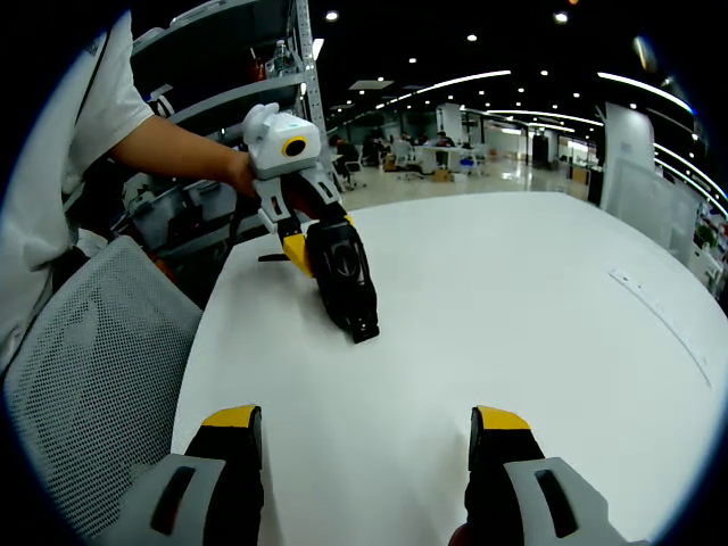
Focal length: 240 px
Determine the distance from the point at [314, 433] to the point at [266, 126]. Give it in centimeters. About 28.7 centimeters.
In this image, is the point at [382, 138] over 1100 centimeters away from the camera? no
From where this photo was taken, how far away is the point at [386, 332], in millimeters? 223 millimeters from the camera.
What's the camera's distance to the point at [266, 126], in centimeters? 19.7 centimeters or so.
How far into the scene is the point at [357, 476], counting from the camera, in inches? 4.6 inches.
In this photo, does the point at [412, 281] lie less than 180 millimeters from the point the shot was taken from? no
